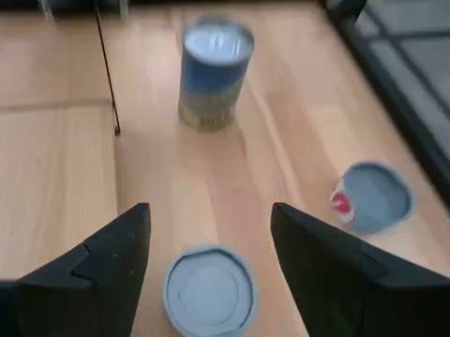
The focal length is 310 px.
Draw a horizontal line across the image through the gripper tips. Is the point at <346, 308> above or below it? Below.
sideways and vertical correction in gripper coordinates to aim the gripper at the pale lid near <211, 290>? 0.7 centimeters to the right / 9.7 centimeters down.
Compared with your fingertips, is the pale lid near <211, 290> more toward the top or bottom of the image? Bottom.
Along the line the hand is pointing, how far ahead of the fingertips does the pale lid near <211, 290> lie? 7.1 centimeters.
